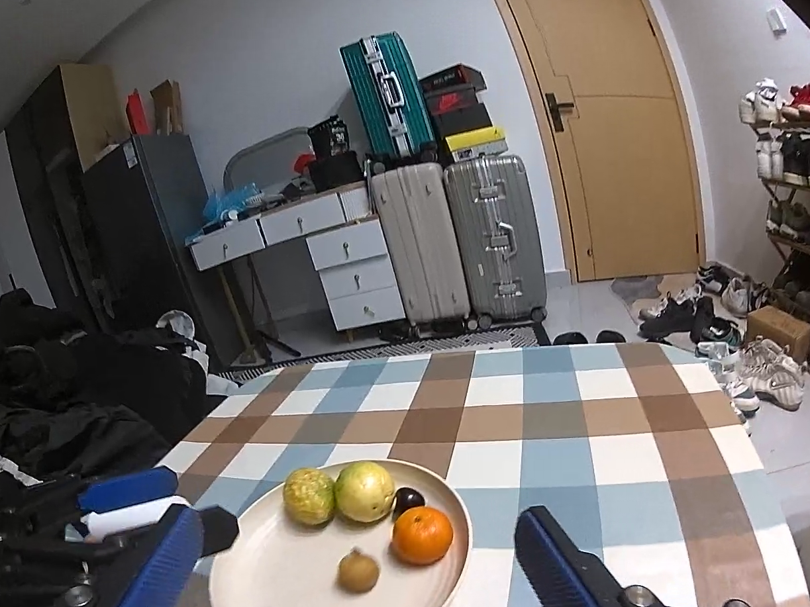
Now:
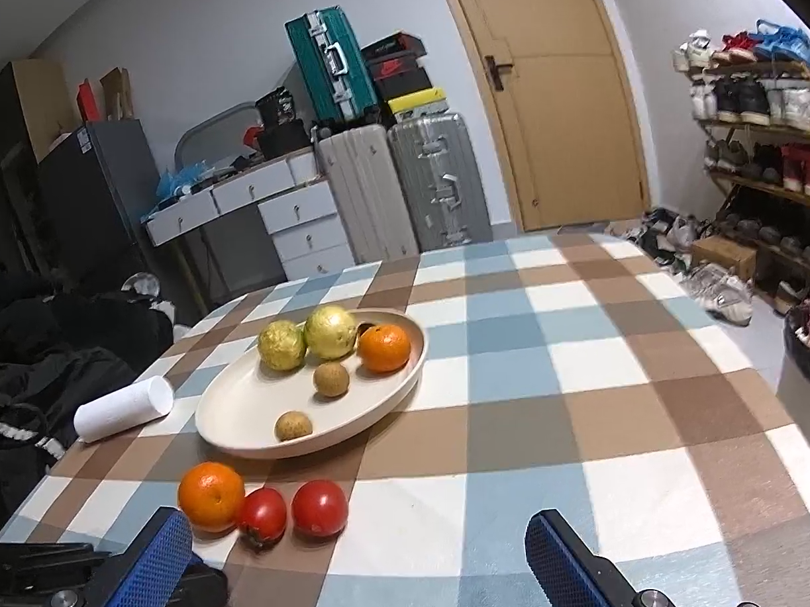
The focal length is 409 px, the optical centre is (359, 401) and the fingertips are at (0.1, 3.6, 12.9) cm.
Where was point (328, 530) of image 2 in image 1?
out of view
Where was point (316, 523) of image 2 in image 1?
out of view
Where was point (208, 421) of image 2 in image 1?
[223, 595]
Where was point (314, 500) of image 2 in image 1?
out of view
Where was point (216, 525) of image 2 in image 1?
out of view
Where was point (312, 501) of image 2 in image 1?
out of view
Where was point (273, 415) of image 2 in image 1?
[292, 606]
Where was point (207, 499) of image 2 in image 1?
out of view
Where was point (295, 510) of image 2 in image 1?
out of view
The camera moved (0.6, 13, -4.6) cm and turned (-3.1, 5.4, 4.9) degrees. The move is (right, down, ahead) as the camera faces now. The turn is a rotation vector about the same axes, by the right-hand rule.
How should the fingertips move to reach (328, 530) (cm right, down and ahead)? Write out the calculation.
In image 1: out of view, so can't triangulate
Depth ≈ 21.8 cm
Right of the camera ≈ -1.7 cm
Down from the camera ≈ 7.1 cm
From the fingertips = (right, down, depth) - fingertips = (-1.7, 7.1, 21.8) - (0.1, 3.6, 12.9) = (-1.8, 3.5, 8.9) cm
Between the fingers? no
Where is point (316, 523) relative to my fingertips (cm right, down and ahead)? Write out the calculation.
In image 1: out of view, so can't triangulate
Depth ≈ 21.6 cm
Right of the camera ≈ -2.3 cm
Down from the camera ≈ 6.6 cm
From the fingertips = (right, down, depth) - fingertips = (-2.3, 6.6, 21.6) - (0.1, 3.6, 12.9) = (-2.4, 3.0, 8.7) cm
Between the fingers? no
